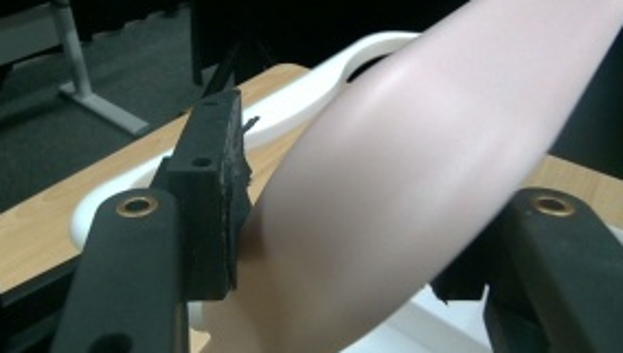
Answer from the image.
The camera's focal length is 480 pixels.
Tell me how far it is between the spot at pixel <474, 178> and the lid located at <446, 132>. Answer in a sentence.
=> My estimate is 8 millimetres.
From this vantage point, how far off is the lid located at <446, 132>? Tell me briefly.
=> Estimated at 74 millimetres.
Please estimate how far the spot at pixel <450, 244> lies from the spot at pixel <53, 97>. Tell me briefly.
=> Estimated: 2081 millimetres.
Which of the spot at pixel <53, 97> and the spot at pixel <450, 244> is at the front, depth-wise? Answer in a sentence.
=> The spot at pixel <450, 244> is closer to the camera.
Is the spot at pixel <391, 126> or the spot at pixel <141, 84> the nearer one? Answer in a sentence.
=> The spot at pixel <391, 126> is nearer the lens.
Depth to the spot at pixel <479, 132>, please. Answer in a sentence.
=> The spot at pixel <479, 132> sits about 74 millimetres away.
